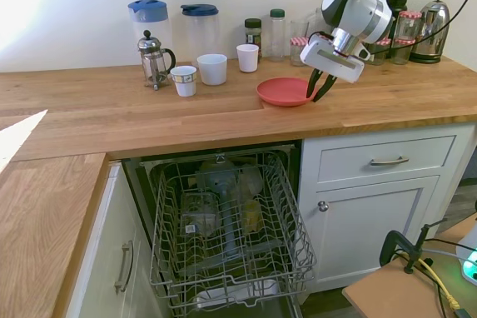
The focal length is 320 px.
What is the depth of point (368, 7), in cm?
75.8
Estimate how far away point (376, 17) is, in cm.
76.7
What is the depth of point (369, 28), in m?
0.781
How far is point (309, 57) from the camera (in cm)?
91.6
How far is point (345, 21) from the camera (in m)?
0.772
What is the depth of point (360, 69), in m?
0.972
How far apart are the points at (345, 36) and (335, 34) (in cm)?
2.9
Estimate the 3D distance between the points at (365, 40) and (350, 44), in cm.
7.5
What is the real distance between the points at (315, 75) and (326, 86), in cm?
5.7
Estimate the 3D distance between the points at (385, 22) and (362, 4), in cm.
7.4
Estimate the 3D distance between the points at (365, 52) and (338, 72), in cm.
9.1
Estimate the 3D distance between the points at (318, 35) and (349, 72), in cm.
15.3
